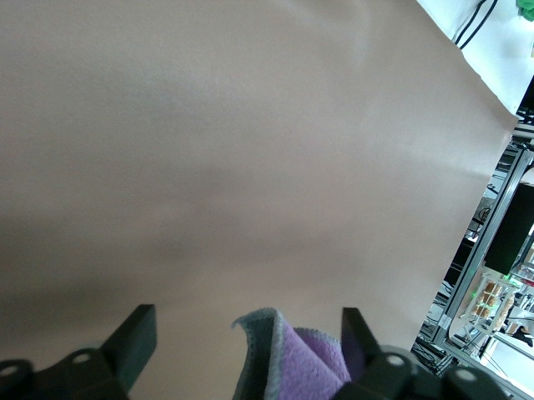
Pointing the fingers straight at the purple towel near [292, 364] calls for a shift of 23 mm right and 25 mm down.
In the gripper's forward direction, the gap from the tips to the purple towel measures 7 mm.
